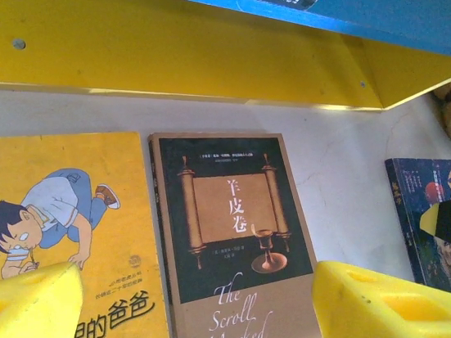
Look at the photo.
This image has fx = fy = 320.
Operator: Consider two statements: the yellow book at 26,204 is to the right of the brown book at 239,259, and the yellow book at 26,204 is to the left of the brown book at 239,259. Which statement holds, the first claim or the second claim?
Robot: the second claim
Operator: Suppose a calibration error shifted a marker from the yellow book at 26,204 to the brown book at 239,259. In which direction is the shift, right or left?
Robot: right
